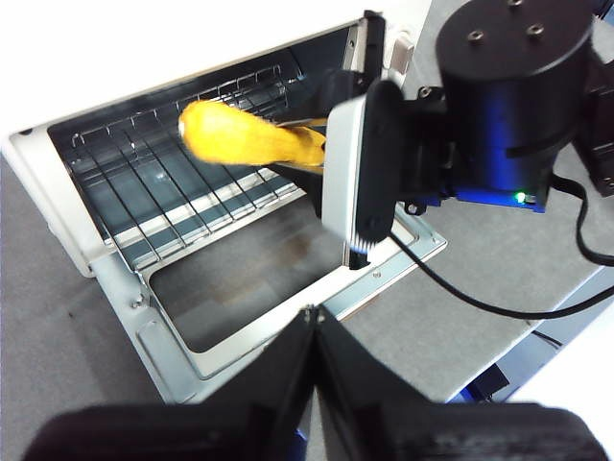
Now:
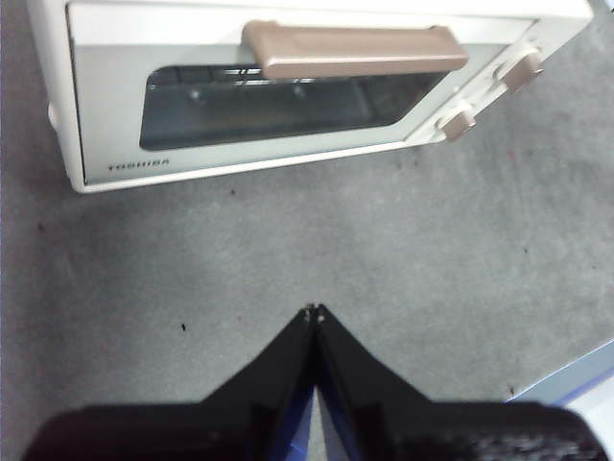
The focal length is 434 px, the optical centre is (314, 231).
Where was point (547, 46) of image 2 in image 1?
[411, 28]
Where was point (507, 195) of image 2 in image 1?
hidden
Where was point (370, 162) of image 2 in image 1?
hidden
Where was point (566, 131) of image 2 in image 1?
hidden
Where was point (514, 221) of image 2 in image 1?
hidden
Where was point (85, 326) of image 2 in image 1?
[122, 378]
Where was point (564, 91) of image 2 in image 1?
hidden
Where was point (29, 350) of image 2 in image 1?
hidden
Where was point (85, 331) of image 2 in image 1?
[123, 383]
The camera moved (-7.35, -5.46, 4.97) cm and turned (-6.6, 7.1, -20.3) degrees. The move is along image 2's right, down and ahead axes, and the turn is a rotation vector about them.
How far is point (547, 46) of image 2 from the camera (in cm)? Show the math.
Match in image 1: (411, 28)
Lens distortion: small
Without the rotation = (411, 28) rotated by (6.6, -7.1, 20.3) degrees = (435, 11)
Parallax in x = 435 - 547 = -112 px
Pixels from centre = 435 - 314 = 121 px
Depth = (focal length × move right - pixels from centre × move ahead) / parallax = (434 × (-7.35) - 121 × 4.97) / (-112) = (-3189.9 - 601.37) / (-112) = -3791.27 / (-112) = 33.9 cm
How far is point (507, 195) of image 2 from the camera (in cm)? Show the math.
Match in image 1: hidden, so can't triangulate
Estimated depth ≈ 53.3 cm
